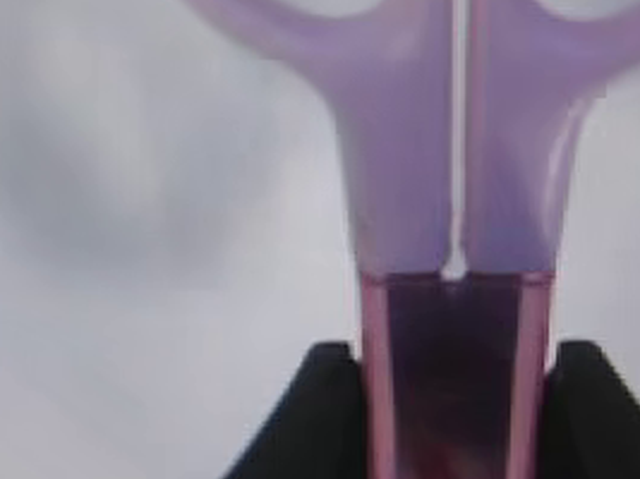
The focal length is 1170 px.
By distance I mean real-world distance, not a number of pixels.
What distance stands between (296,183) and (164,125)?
0.067ft

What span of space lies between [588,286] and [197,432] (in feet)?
0.213

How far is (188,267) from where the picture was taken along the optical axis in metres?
0.179

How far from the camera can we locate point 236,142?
17.1cm

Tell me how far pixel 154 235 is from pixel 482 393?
77 millimetres

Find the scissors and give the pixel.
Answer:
(459, 154)

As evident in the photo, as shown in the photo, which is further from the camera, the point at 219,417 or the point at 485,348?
the point at 219,417

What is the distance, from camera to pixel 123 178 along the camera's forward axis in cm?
17.5

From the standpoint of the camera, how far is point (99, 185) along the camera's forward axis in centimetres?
17.5

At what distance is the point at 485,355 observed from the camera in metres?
0.111

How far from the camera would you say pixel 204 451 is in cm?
19.2

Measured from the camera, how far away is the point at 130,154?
0.173m

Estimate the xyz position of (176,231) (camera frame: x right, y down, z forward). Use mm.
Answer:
(-21, -1, 177)

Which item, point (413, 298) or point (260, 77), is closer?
point (413, 298)

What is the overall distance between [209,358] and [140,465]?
0.022 m

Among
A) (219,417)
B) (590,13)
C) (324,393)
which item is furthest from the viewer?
(219,417)

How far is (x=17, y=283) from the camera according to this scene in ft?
0.601

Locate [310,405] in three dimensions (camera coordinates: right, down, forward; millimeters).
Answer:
(-1, 14, 103)
